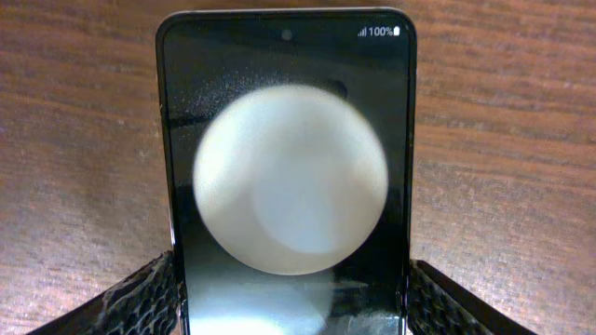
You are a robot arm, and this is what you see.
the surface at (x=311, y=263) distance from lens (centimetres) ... 8.4
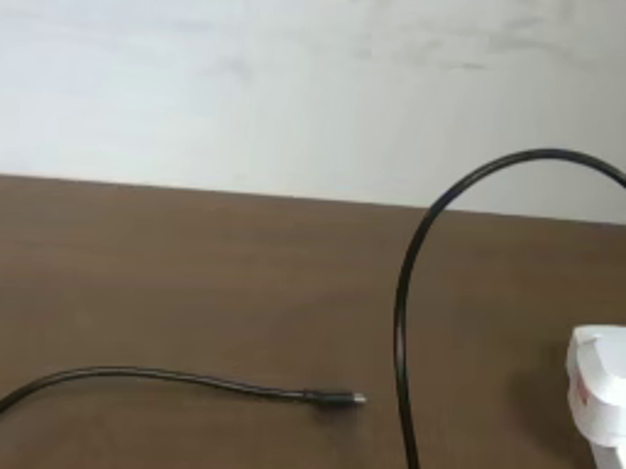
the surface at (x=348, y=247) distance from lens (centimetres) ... 55.5
